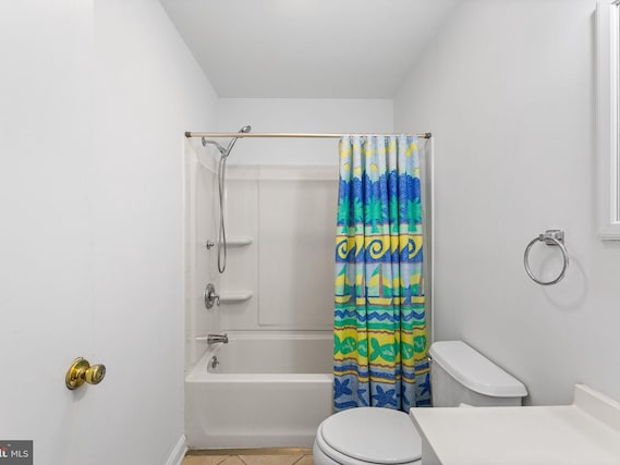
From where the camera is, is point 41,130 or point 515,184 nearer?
point 41,130

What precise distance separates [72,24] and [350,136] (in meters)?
1.41

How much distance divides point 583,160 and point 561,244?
0.24 m

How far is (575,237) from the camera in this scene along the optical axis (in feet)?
3.21

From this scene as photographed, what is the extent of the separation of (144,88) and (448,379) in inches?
69.7

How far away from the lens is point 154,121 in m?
1.57

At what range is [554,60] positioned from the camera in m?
1.05

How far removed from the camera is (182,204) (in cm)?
196

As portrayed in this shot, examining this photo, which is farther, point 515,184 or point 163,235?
point 163,235

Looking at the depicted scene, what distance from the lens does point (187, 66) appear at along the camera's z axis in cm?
205

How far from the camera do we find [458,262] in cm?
171

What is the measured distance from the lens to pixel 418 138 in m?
2.05

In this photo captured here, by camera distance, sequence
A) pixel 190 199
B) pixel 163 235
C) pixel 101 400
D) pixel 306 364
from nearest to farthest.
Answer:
pixel 101 400
pixel 163 235
pixel 190 199
pixel 306 364

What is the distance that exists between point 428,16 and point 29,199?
197cm

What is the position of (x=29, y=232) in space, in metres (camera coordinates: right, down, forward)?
(-0.53, 0.00, 0.63)

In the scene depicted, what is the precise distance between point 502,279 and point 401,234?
0.63 m

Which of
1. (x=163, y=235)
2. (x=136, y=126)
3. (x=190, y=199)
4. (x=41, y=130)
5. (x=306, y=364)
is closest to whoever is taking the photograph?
(x=41, y=130)

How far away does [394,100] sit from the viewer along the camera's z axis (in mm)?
2842

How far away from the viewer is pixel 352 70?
7.79 feet

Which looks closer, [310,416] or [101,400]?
[101,400]

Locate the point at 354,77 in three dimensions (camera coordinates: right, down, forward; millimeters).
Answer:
(328, -1138, 2490)

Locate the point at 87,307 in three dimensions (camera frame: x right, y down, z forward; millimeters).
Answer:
(-543, 184, 820)

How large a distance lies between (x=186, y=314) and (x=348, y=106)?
82.4 inches
